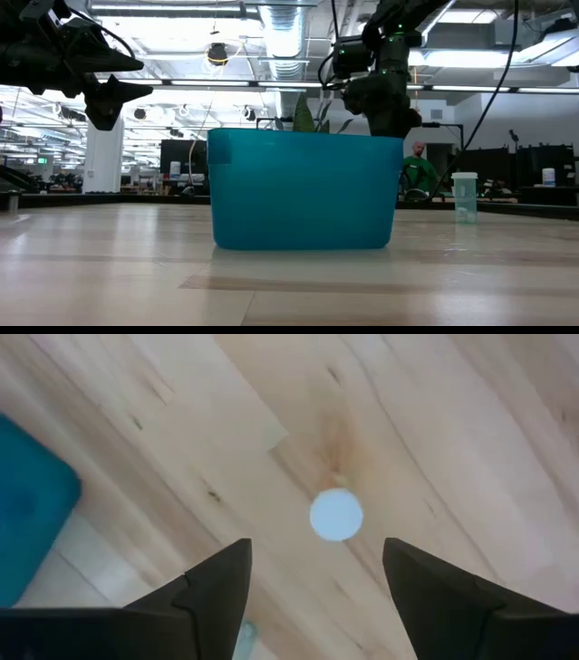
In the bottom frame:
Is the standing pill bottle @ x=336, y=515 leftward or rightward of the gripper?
right
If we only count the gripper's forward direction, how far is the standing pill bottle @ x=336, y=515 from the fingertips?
3.6cm
